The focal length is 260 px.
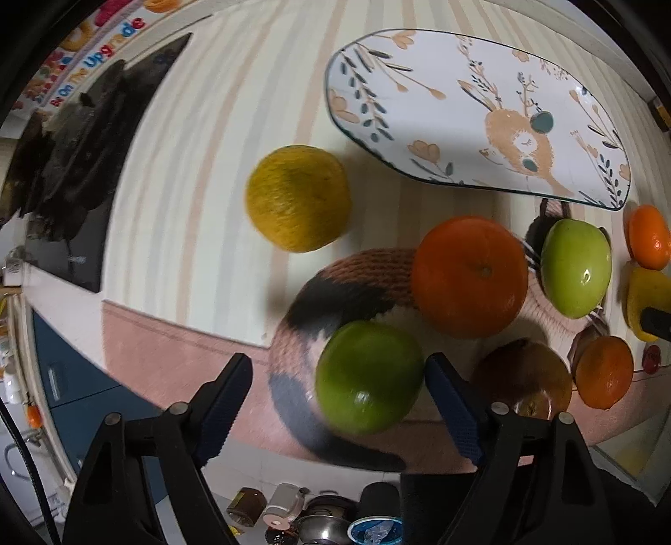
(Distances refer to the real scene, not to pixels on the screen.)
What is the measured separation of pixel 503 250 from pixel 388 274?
7.2 cm

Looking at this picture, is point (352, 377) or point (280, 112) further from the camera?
point (280, 112)

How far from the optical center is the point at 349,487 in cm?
94.5

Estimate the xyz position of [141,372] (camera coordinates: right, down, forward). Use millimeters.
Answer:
(-193, 86, 188)

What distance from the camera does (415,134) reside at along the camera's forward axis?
14.5 centimetres

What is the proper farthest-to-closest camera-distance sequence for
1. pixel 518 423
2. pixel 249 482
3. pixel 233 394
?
pixel 249 482 → pixel 233 394 → pixel 518 423

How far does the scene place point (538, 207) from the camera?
139 millimetres

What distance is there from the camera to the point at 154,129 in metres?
0.19

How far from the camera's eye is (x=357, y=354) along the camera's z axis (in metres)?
0.11

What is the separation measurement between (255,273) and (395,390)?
0.12 metres

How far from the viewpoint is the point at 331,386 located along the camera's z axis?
111 millimetres

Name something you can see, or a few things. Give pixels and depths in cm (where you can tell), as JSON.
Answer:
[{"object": "cat-shaped mat", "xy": [348, 281], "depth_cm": 15.9}, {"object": "black stove", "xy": [84, 168]}, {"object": "small orange", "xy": [604, 377]}, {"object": "green apple", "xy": [369, 377], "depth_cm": 10.5}, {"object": "yellow citrus", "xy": [298, 197], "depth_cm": 11.0}, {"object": "brown fruit", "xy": [524, 382], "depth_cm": 9.5}]

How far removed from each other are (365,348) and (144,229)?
0.22 meters

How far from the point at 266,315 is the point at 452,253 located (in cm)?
12.1

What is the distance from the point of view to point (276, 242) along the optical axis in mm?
126

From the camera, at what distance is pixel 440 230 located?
0.12 metres

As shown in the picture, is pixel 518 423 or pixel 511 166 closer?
pixel 518 423

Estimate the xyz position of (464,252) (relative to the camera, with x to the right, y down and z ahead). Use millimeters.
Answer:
(57, -15, 104)
